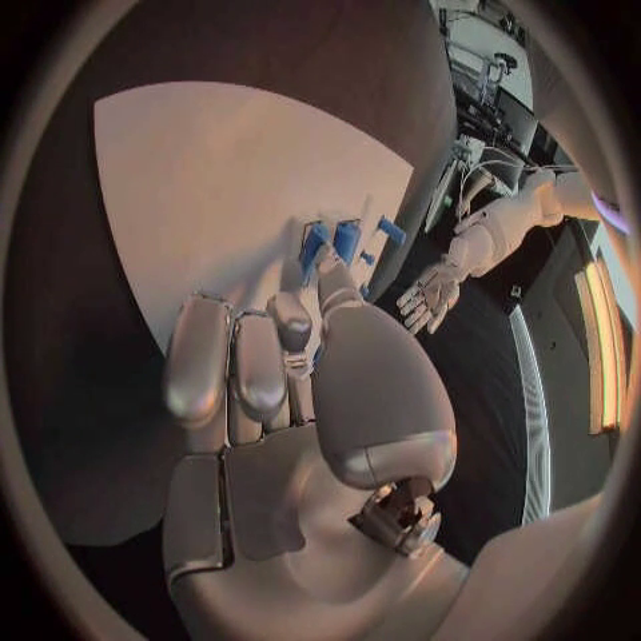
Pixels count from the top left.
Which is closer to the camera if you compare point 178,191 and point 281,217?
point 178,191

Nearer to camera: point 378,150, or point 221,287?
point 221,287

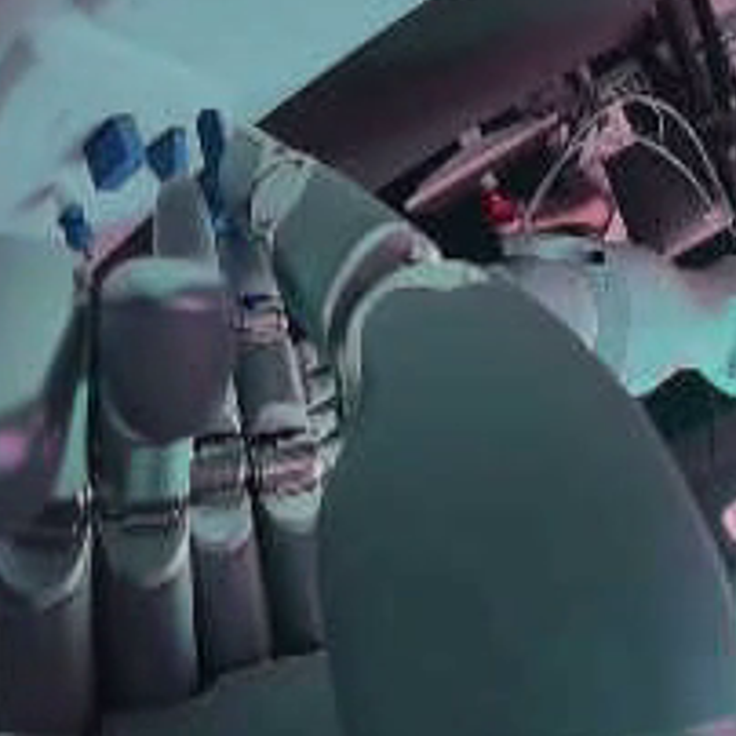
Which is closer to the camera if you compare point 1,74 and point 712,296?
point 1,74

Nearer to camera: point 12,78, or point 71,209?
point 12,78

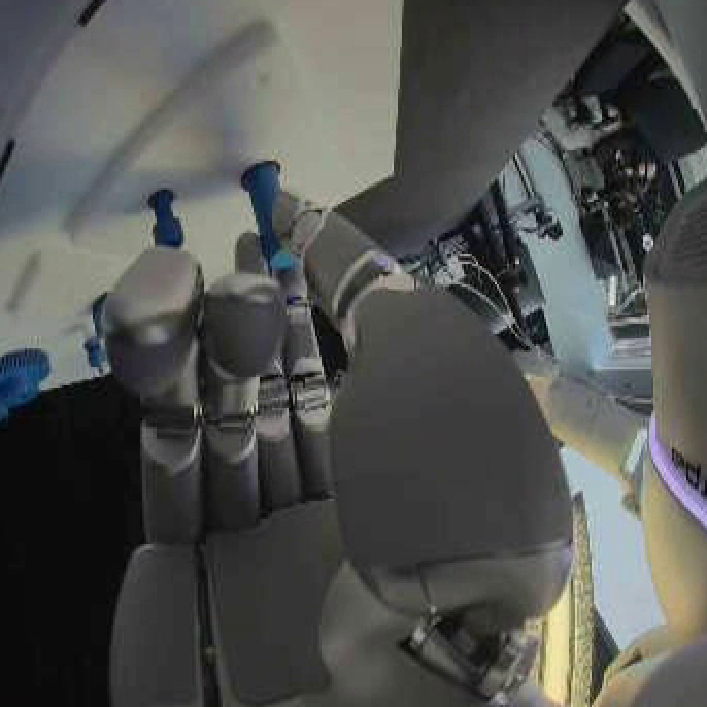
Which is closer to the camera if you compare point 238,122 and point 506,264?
point 238,122

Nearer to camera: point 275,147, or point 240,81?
point 240,81

